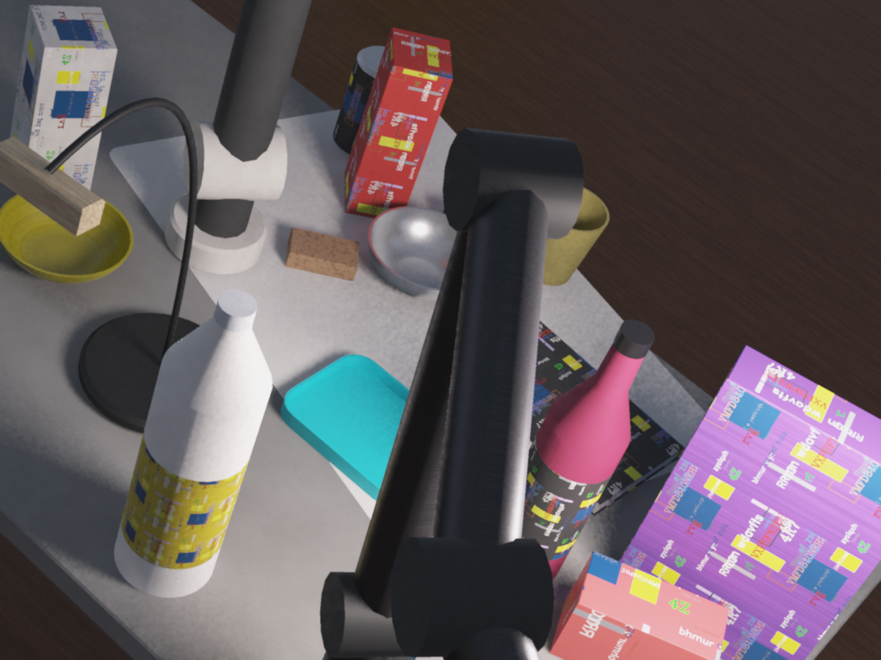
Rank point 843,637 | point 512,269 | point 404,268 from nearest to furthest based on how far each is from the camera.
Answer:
1. point 512,269
2. point 404,268
3. point 843,637

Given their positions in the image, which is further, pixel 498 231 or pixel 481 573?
pixel 498 231

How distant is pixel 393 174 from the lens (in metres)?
1.812

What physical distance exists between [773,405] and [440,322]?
15.44 inches

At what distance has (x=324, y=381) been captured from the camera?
1.640 metres

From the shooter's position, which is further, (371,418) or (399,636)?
(371,418)

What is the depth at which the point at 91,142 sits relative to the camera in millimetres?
1685

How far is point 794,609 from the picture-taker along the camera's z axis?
1.463m

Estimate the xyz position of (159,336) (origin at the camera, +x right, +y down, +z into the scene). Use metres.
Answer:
(-0.274, 0.006, 1.598)

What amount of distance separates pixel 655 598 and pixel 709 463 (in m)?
0.137

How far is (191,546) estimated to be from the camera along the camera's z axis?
1.359 metres

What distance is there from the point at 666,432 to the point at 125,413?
56.5 cm

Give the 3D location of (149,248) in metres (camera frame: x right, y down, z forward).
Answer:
(-0.304, -0.085, 1.710)

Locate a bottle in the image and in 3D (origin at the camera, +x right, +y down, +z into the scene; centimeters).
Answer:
(581,446), at (12.1, 10.0, 140.5)

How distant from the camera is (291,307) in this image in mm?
1709

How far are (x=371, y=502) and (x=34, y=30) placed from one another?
57.0cm

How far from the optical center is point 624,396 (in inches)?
54.96

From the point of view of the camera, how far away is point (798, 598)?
1455 millimetres
